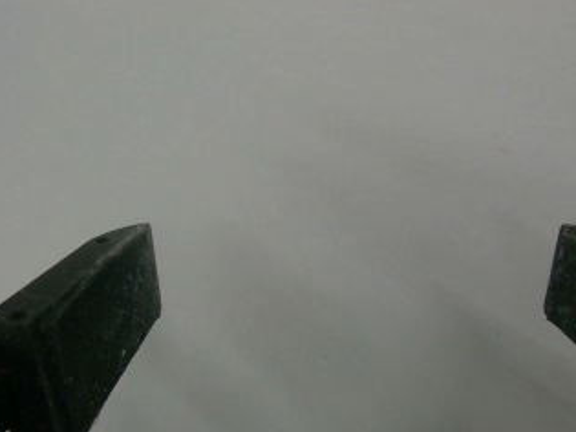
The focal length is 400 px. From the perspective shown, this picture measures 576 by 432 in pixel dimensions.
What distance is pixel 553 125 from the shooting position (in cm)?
14.0

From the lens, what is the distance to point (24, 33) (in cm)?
19.9

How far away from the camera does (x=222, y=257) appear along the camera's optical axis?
0.419ft

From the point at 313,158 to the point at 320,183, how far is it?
0.011 meters

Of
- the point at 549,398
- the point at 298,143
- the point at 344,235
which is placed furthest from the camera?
the point at 298,143

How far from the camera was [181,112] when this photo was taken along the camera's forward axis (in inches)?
6.38

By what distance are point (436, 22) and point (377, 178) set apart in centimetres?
9.2

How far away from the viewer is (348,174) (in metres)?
0.138

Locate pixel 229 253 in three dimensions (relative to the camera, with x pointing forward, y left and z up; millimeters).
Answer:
(128, 18, -12)

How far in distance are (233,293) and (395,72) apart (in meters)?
0.111

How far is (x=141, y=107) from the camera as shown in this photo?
0.166m

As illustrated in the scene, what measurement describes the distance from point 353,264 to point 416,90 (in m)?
0.079

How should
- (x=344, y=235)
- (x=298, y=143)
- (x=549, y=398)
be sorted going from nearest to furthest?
1. (x=549, y=398)
2. (x=344, y=235)
3. (x=298, y=143)

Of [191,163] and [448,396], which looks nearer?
[448,396]

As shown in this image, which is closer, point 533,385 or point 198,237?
point 533,385

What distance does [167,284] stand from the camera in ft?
0.411

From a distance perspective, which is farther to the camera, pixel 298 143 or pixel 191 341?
pixel 298 143

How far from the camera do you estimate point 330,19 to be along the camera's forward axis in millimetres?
183

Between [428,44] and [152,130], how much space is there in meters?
0.121

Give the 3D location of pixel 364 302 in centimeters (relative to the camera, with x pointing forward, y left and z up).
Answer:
(11.5, -2.3, -2.5)

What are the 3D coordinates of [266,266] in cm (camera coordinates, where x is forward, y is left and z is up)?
(12.4, 0.7, -1.6)

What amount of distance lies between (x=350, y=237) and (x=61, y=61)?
15.5 cm

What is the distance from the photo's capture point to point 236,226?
5.23 inches
